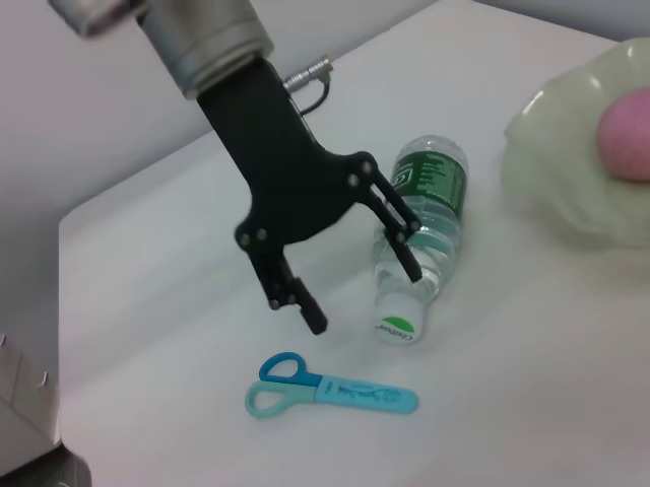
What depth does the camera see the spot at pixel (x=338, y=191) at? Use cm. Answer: 32.3 cm.
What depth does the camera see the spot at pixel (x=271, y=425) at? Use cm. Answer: 40.2 cm.
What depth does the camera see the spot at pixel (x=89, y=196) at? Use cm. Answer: 80.5 cm.
